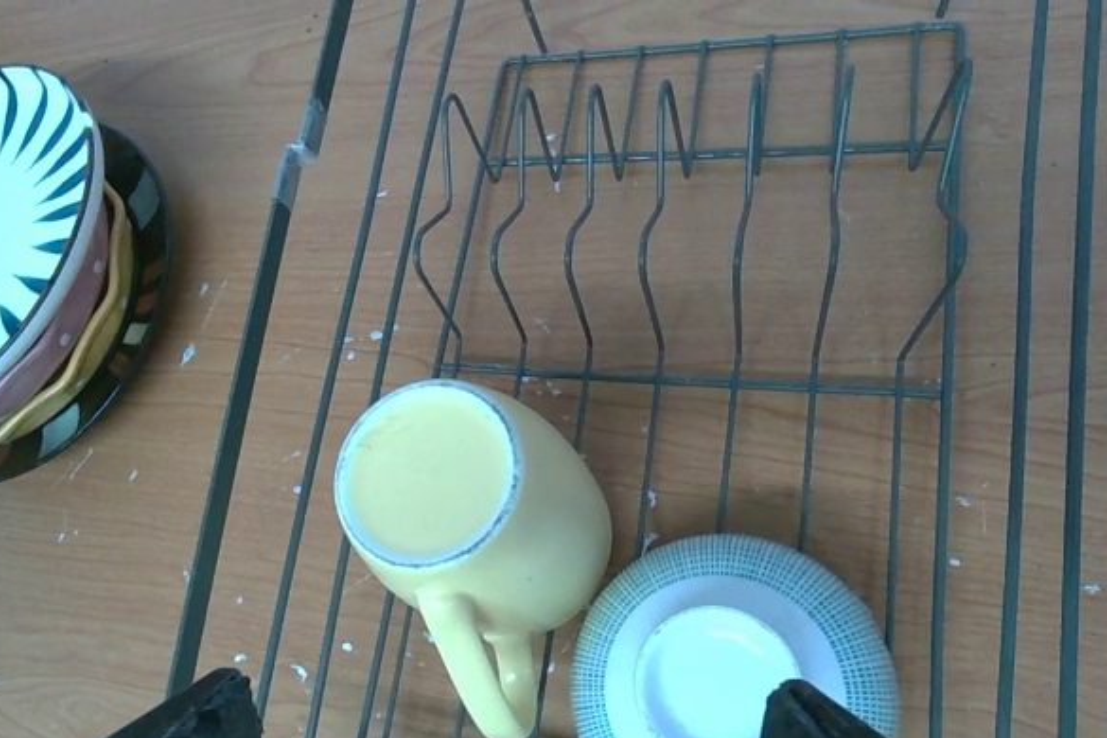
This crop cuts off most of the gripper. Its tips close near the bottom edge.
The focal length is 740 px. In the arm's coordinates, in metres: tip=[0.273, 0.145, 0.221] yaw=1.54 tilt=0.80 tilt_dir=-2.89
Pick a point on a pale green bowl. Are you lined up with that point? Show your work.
Pale green bowl: at (729, 689)
Where the gripper would land if lowered vertically: (645, 676)
Gap right in the picture ≈ 0.024 m
Gap up in the picture ≈ -0.004 m
Picture right, in the arm's axes = (cos(yaw), sin(yaw)) = (cos(1.54), sin(1.54)) = (0.031, 1.000)
Picture up, in the arm's axes = (-sin(yaw), cos(yaw)) = (-1.000, 0.031)
Move = gap right * picture right + gap up * picture up = 0.024 * (0.031, 1.000) + (-0.004) * (-1.000, 0.031) = (0.005, 0.024) m
Goal = tip + move = (0.273, 0.145) + (0.005, 0.024) = (0.278, 0.169) m
Length of the move = sqrt(0.005^2 + 0.024^2) = 0.025 m
Lined up (within 0.02 m)? 0.025 >= 0.02, so no
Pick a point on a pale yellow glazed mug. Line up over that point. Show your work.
Pale yellow glazed mug: at (464, 504)
Where the gripper would land if lowered vertically: (645, 676)
Gap right in the picture ≈ -0.040 m
Gap up in the picture ≈ 0.047 m
Picture right, in the arm's axes = (cos(yaw), sin(yaw)) = (cos(1.54), sin(1.54)) = (0.031, 1.000)
Picture up, in the arm's axes = (-sin(yaw), cos(yaw)) = (-1.000, 0.031)
Move = gap right * picture right + gap up * picture up = -0.040 * (0.031, 1.000) + 0.047 * (-1.000, 0.031) = (-0.048, -0.039) m
Goal = tip + move = (0.273, 0.145) + (-0.048, -0.039) = (0.225, 0.106) m
Length of the move = sqrt((-0.048)^2 + (-0.039)^2) = 0.062 m
Lined up before moving (within 0.02 m)? 0.062 >= 0.02, so no
